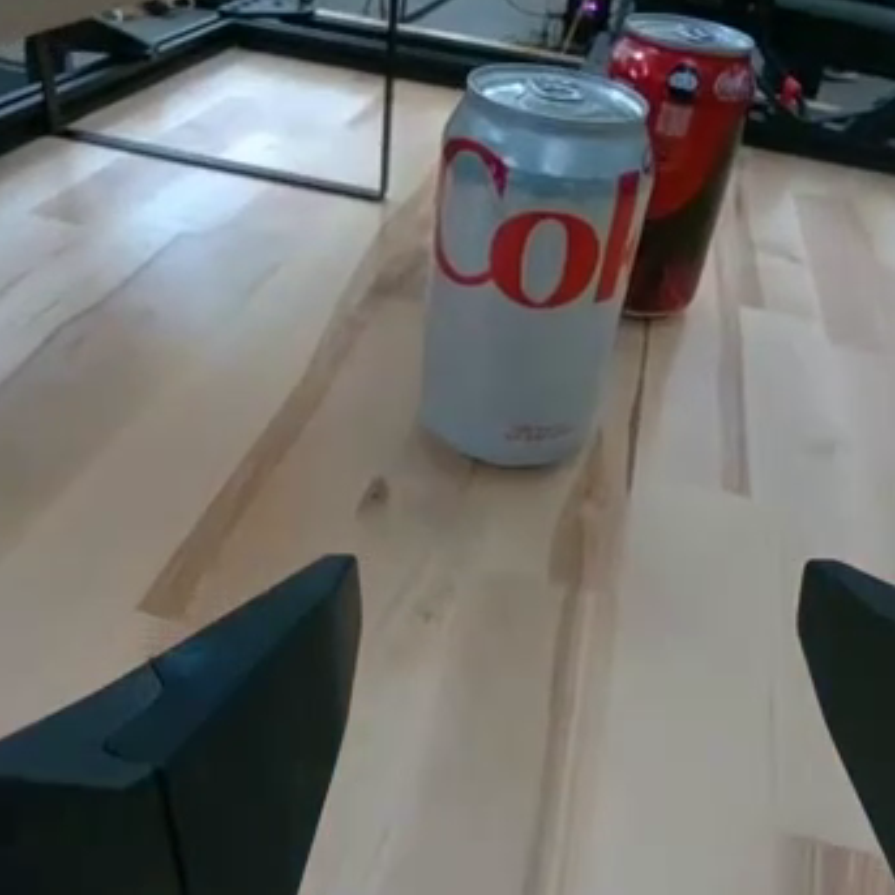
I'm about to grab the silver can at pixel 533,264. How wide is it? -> Something like 5.9 centimetres.
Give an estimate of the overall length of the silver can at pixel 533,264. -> Estimated 12.9 centimetres.
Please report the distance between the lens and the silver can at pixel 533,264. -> It's about 25.0 centimetres away.
